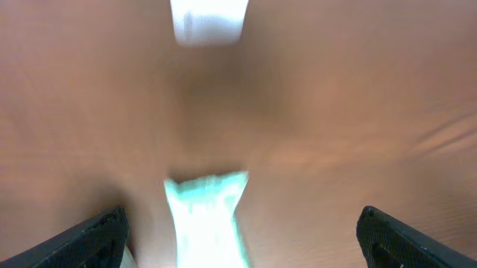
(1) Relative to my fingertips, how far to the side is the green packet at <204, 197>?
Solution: left 4.2cm
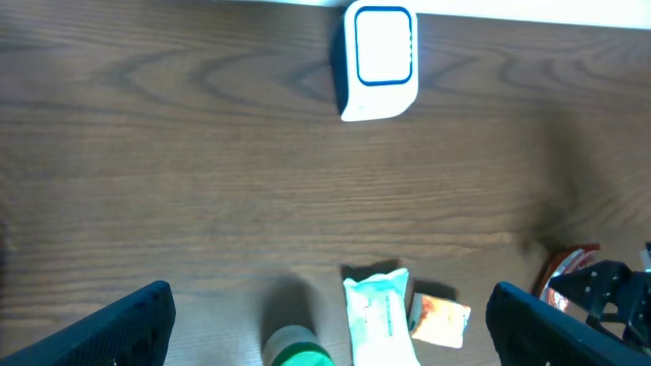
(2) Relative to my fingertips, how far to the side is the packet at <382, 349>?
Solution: right 6.5cm
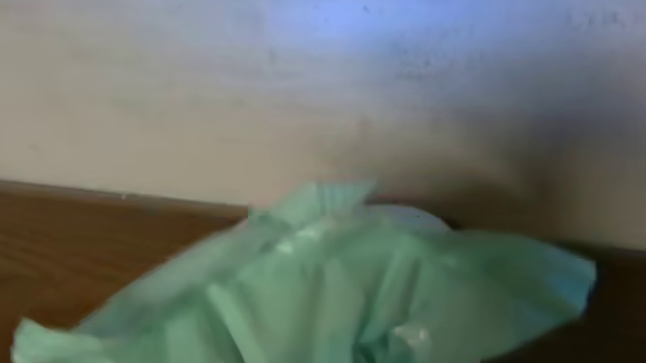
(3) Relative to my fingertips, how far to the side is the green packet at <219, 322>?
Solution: left 1.6cm
